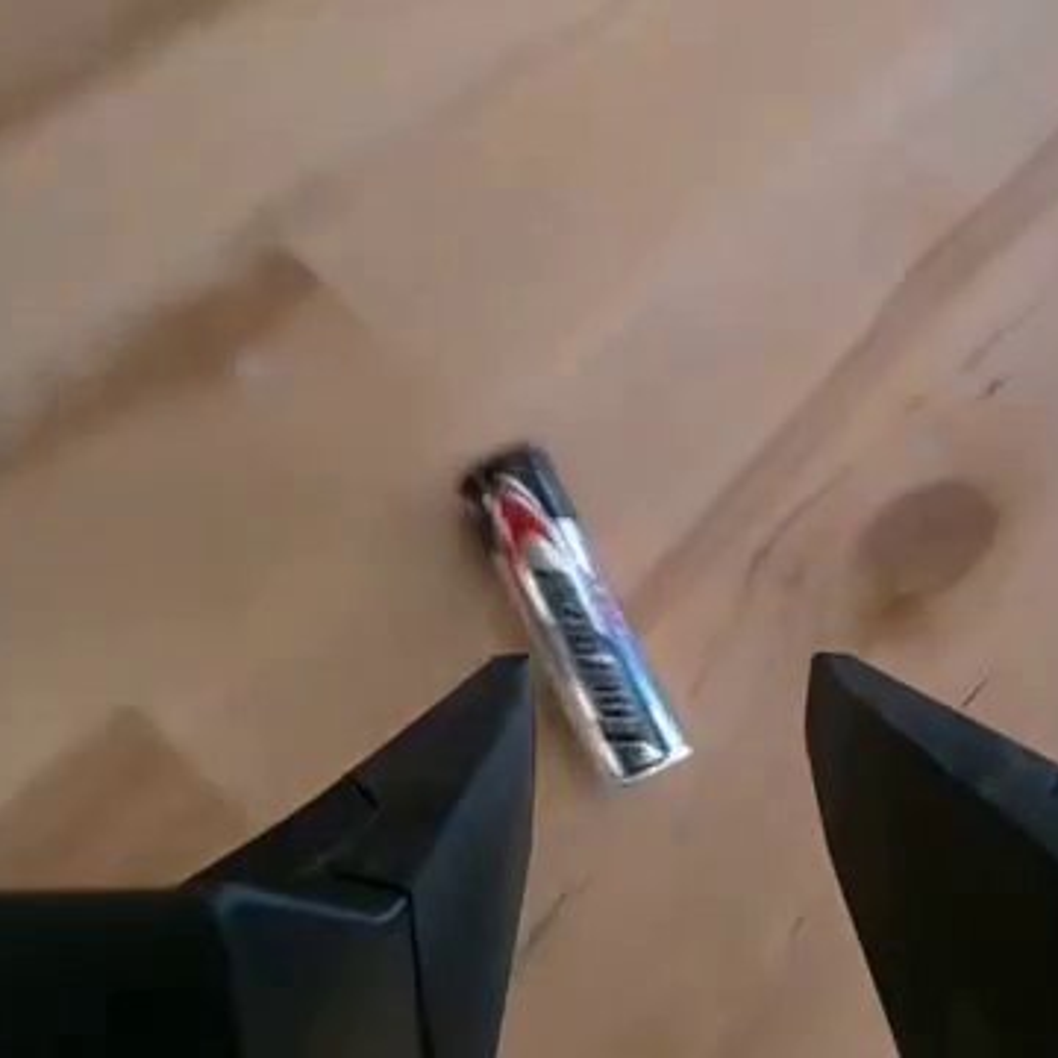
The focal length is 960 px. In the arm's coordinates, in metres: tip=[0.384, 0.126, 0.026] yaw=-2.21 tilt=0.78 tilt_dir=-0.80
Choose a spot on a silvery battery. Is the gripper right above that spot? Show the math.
Silvery battery: at (577, 615)
Going straight down, the gripper lands at: (645, 731)
Offset right in the picture ~ -0.009 m
Offset up in the picture ~ 0.016 m
Picture right, in the arm's axes = (cos(yaw), sin(yaw)) = (cos(-2.21), sin(-2.21)) = (-0.597, -0.803)
Picture up, in the arm's axes = (-sin(yaw), cos(yaw)) = (0.803, -0.597)
Move = offset right * picture right + offset up * picture up = -0.009 * (-0.597, -0.803) + 0.016 * (0.803, -0.597) = (0.018, -0.002) m
Target = tip + move = (0.384, 0.126) + (0.018, -0.002) = (0.402, 0.124) m
Distance to move = sqrt(0.018**2 + (-0.002)**2) = 0.018 m
Lined up (within 0.02 m)? 0.018 < 0.02, so yes
